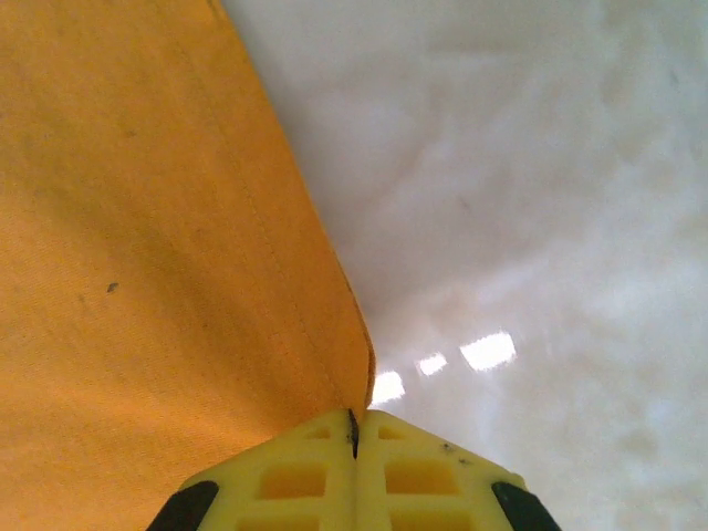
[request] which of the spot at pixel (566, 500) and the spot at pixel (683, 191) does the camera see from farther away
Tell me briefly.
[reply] Looks like the spot at pixel (566, 500).
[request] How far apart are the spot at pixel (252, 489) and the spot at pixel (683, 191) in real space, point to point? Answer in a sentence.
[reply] My estimate is 13.0cm.
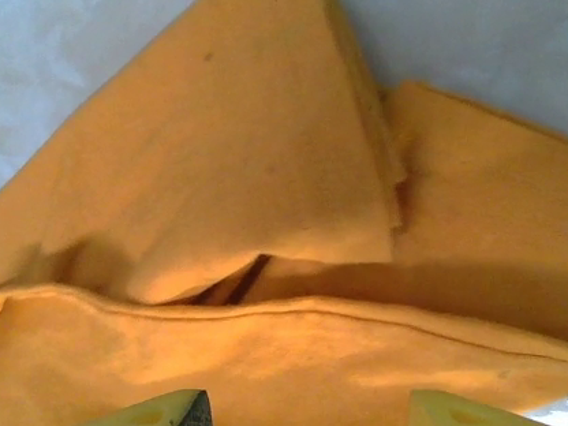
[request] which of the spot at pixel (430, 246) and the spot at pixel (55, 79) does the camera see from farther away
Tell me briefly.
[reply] Looks like the spot at pixel (55, 79).
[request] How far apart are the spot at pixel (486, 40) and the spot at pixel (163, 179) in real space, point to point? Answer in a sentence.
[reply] My estimate is 10.8cm.
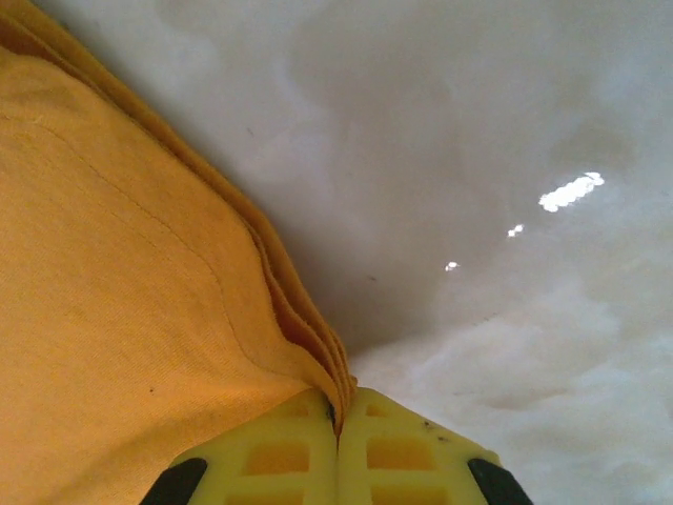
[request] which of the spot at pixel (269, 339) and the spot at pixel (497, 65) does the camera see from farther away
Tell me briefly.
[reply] Looks like the spot at pixel (269, 339).
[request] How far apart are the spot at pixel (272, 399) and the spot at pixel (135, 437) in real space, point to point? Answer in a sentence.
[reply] My estimate is 4.8cm.
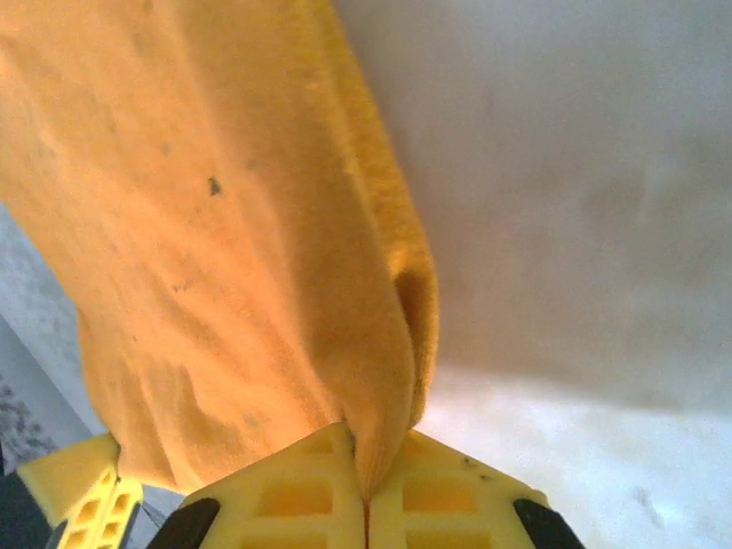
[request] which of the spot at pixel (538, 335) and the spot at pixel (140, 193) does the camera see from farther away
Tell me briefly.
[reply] Looks like the spot at pixel (140, 193).
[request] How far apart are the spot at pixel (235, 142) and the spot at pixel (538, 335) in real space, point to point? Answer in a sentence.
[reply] My estimate is 7.3cm.
